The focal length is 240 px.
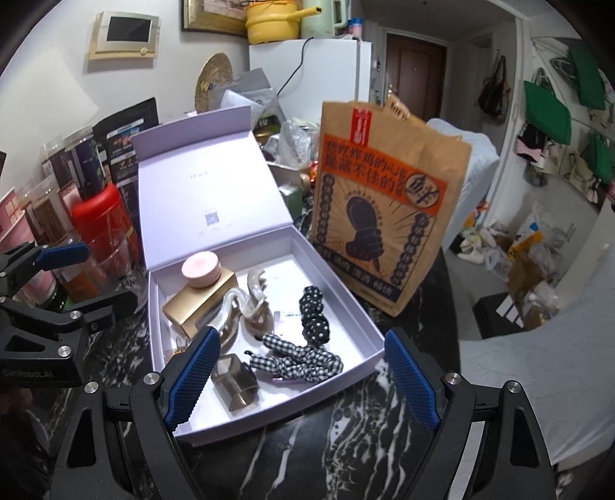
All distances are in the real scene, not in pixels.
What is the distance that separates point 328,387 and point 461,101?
3290mm

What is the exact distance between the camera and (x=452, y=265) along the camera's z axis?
1.397 m

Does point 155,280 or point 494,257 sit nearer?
point 155,280

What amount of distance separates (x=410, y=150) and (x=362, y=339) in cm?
19.8

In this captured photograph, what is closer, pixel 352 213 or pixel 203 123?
pixel 352 213

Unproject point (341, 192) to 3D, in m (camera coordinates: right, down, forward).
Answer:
(0.044, -0.079, 0.257)

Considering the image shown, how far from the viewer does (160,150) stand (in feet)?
1.097

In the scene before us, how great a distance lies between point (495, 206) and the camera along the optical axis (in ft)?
4.483

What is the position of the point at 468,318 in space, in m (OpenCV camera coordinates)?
(0.944, 0.318, 1.085)

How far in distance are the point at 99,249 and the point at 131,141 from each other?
19.0cm

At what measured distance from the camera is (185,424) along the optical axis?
0.180 metres

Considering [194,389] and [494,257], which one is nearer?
[194,389]

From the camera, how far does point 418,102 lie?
2651 millimetres

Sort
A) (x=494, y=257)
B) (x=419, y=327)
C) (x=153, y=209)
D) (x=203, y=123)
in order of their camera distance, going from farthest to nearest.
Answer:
(x=494, y=257) > (x=203, y=123) > (x=153, y=209) > (x=419, y=327)

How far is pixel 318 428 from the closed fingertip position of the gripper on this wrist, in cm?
14.8

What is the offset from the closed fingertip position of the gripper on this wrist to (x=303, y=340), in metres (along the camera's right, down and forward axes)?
(-0.001, 0.050, 0.124)

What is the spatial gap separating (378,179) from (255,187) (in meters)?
0.204

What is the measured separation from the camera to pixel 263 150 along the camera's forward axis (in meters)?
0.450

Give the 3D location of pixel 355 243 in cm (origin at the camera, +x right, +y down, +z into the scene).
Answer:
(6.3, -2.3, 27.9)

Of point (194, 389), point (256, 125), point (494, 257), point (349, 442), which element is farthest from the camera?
point (494, 257)

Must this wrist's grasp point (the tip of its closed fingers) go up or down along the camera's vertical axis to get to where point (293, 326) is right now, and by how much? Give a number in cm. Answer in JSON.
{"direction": "down", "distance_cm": 3.7}

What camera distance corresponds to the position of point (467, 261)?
142.5 cm

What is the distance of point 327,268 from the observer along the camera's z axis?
0.929 ft

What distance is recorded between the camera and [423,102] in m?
2.625

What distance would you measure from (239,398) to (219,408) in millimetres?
35

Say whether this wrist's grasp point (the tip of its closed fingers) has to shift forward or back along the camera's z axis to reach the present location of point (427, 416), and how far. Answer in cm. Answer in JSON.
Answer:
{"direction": "back", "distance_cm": 6.7}

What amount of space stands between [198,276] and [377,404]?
0.823 feet
